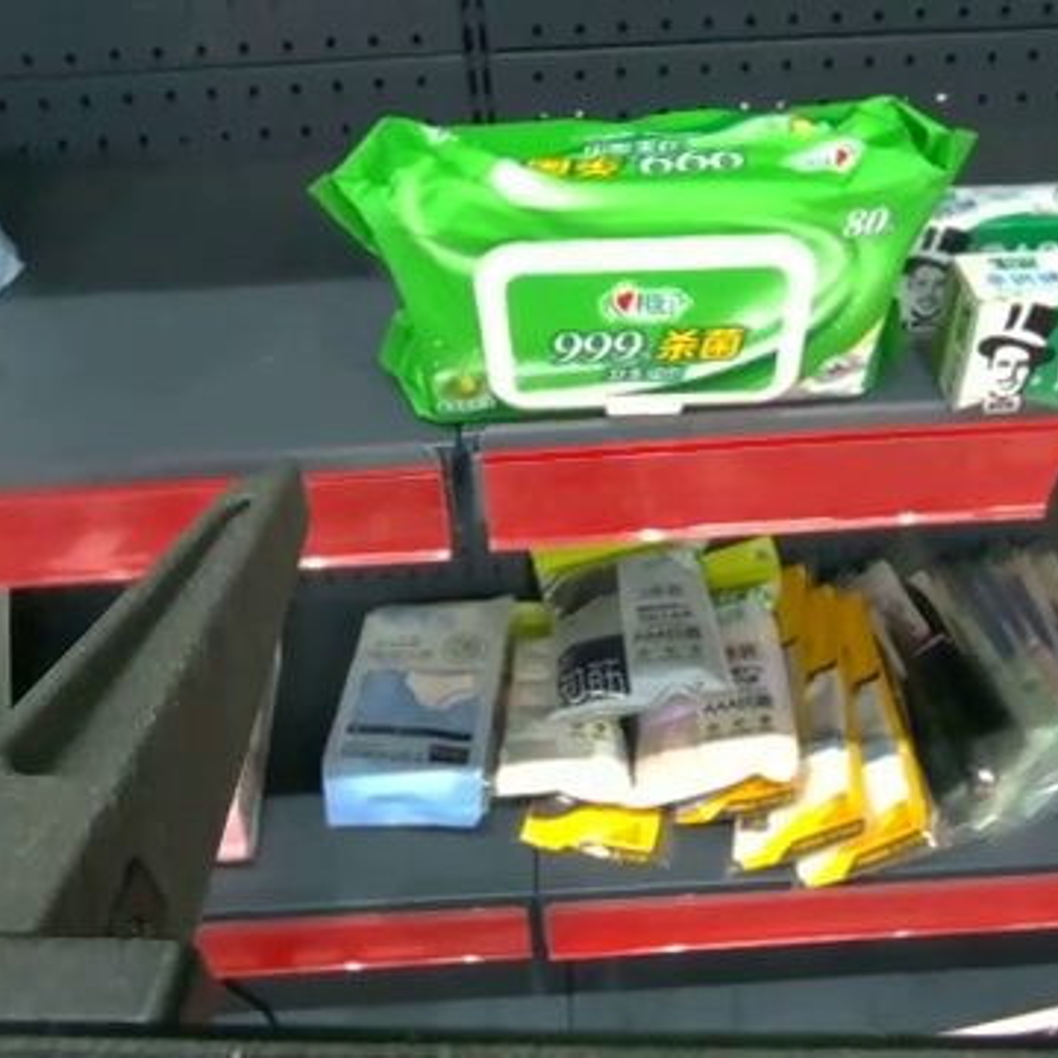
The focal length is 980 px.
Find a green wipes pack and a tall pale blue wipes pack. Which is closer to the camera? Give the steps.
Green wipes pack: pixel (645, 265), depth ≈ 32.7 cm
Tall pale blue wipes pack: pixel (409, 739), depth ≈ 72.5 cm
Compare the depths: 32.7 < 72.5
Closer: green wipes pack
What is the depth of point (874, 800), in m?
0.65
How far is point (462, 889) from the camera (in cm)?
69.2
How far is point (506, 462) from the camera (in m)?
0.38
